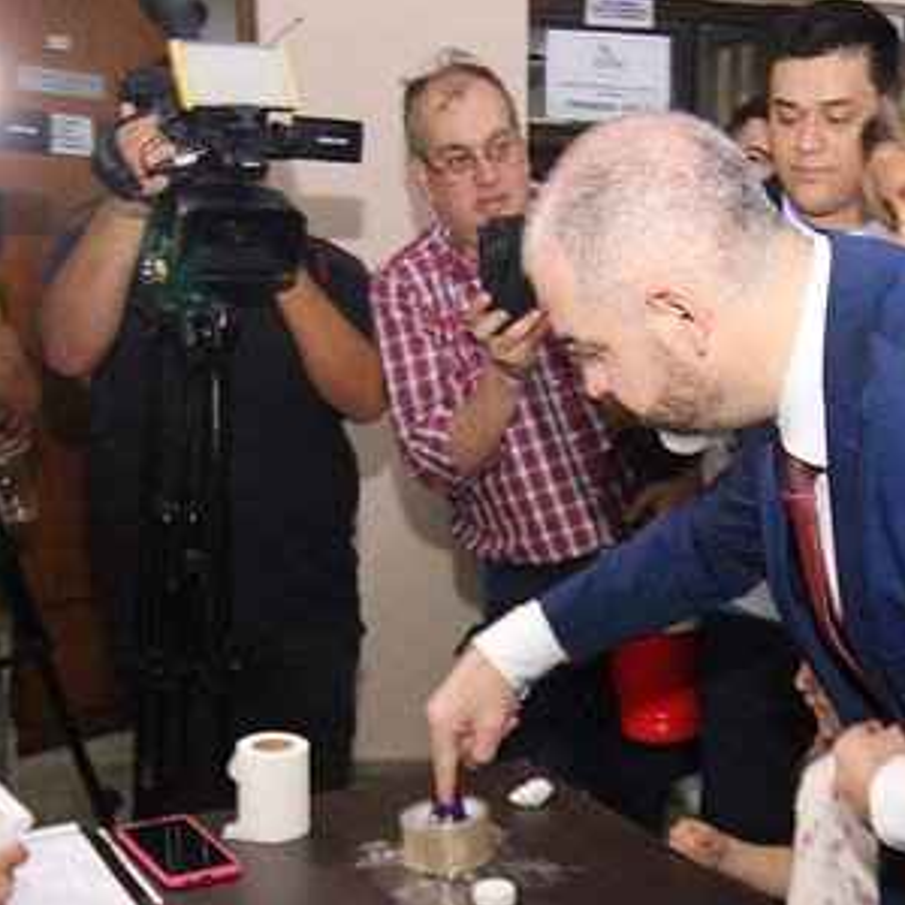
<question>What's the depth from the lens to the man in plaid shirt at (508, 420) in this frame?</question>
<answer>about 2.557 m</answer>
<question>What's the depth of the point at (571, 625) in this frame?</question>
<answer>about 1.935 m</answer>
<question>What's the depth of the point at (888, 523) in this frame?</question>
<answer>about 1.554 m</answer>
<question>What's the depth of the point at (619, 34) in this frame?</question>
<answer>about 3.517 m</answer>
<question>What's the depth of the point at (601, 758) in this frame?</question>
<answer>about 2.760 m</answer>
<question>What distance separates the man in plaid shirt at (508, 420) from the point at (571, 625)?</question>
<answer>about 0.697 m</answer>
